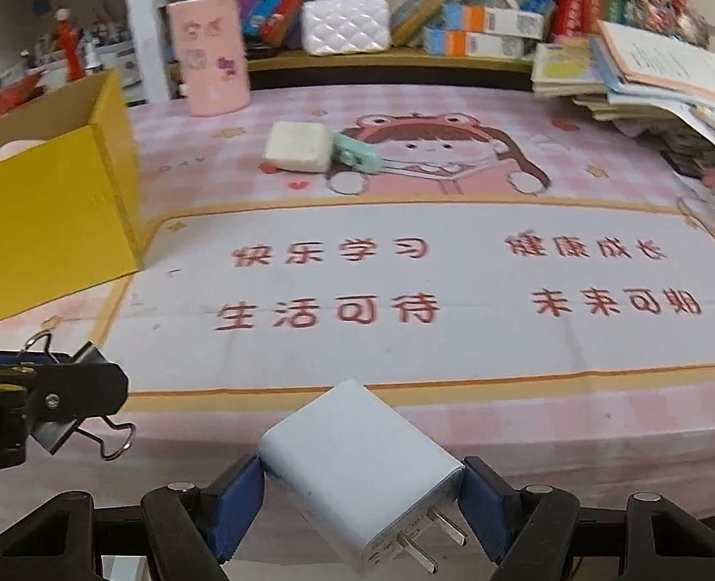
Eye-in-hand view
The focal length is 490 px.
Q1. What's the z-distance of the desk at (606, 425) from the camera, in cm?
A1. 22.7 centimetres

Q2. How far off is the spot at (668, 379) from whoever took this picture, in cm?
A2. 24.7 centimetres

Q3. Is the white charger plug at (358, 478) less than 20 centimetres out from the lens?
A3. Yep

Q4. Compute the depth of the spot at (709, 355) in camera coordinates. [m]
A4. 0.261 metres

